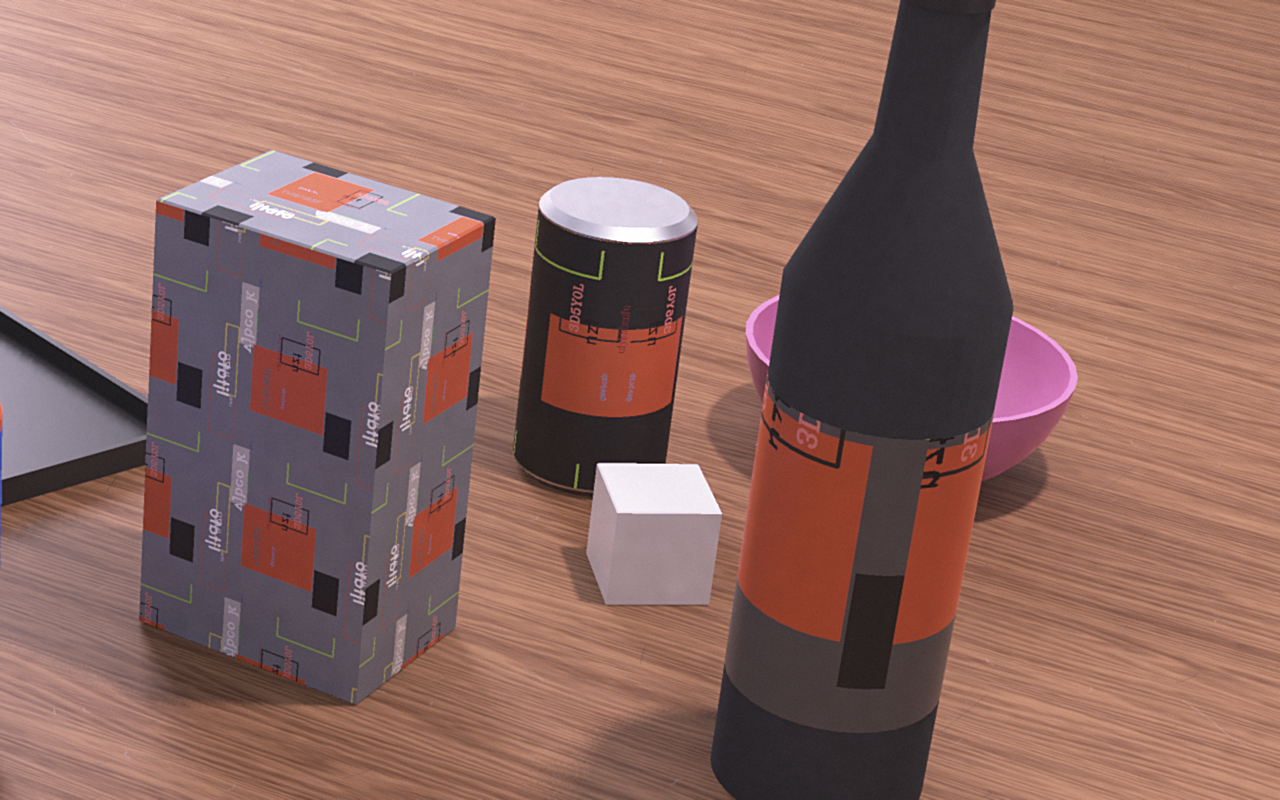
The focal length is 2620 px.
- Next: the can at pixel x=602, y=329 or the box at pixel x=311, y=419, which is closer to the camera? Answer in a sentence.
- Between the can at pixel x=602, y=329 and the box at pixel x=311, y=419, the lens is nearest to the box.
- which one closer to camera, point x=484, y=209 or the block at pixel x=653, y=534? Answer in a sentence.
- Between point x=484, y=209 and the block at pixel x=653, y=534, the one more in the foreground is the block at pixel x=653, y=534.
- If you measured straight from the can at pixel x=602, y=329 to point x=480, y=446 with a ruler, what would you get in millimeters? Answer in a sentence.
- The actual distance between the can at pixel x=602, y=329 and point x=480, y=446 is close to 100 mm.
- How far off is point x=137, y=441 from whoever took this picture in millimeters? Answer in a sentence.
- As far as I can tell, point x=137, y=441 is 1075 mm from the camera.
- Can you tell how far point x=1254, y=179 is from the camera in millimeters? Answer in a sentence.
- The photo places point x=1254, y=179 at a depth of 1592 mm.
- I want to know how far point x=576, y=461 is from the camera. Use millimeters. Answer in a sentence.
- Point x=576, y=461 appears at a camera distance of 1093 mm.
